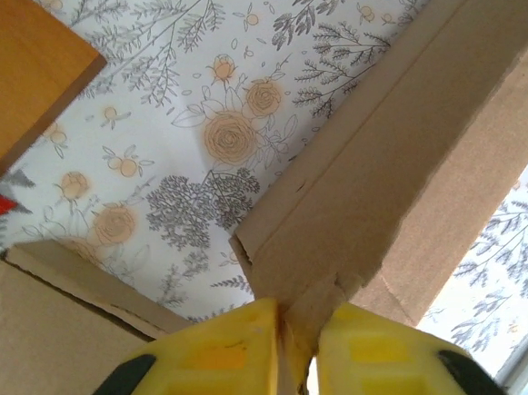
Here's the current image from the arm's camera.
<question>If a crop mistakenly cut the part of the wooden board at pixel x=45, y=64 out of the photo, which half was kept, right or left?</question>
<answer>right</answer>
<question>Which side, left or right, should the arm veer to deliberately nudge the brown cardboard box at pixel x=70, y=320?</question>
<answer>left</answer>
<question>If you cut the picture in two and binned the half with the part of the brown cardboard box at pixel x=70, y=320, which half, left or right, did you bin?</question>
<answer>left</answer>
